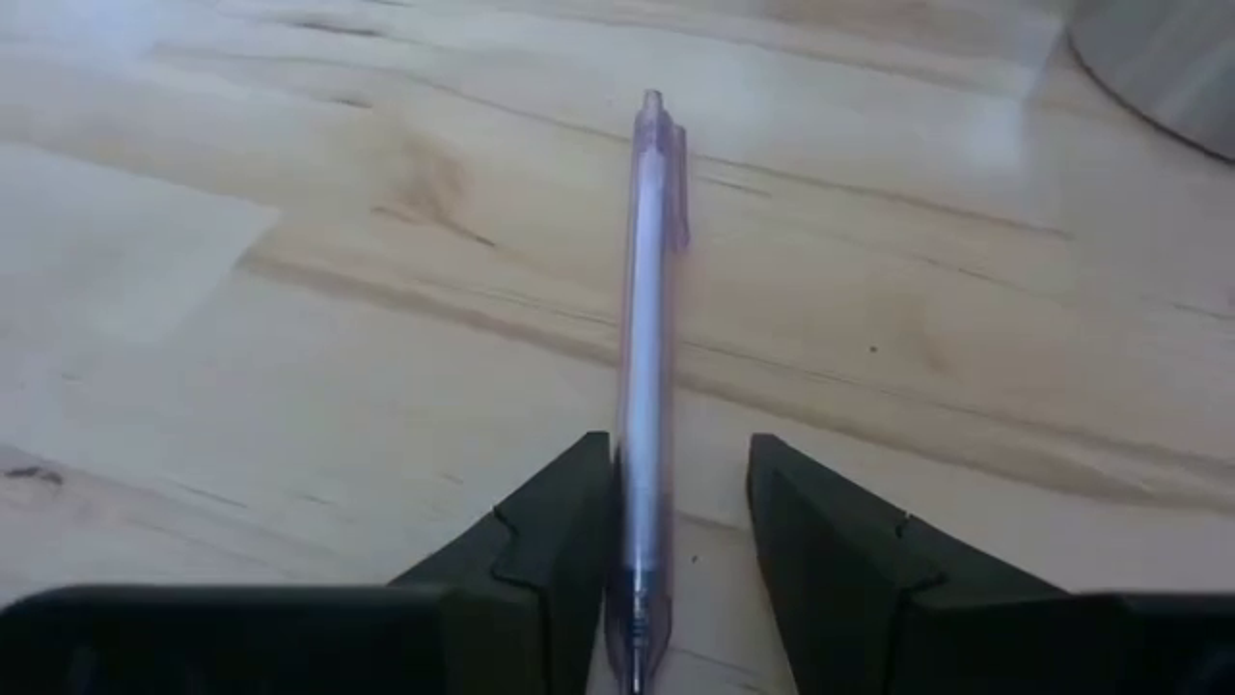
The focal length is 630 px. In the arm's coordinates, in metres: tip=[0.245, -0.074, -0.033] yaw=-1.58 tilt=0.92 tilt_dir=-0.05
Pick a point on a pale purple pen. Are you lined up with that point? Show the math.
Pale purple pen: pixel (641, 367)
Going straight down, the gripper lands at: (681, 457)
Offset right in the picture ≈ -0.007 m
Offset up in the picture ≈ 0.013 m
Picture right, in the arm's axes = (cos(yaw), sin(yaw)) = (cos(-1.58), sin(-1.58)) = (-0.009, -1.000)
Picture up, in the arm's axes = (-sin(yaw), cos(yaw)) = (1.000, -0.009)
Move = offset right × picture right + offset up × picture up = -0.007 × (-0.009, -1.000) + 0.013 × (1.000, -0.009) = (0.013, 0.007) m
New position = tip + move = (0.245, -0.074) + (0.013, 0.007) = (0.258, -0.067) m
Length of the move = √(0.013² + 0.007²) = 0.015 m
Lined up (within 0.02 m)? 0.015 < 0.02, so yes
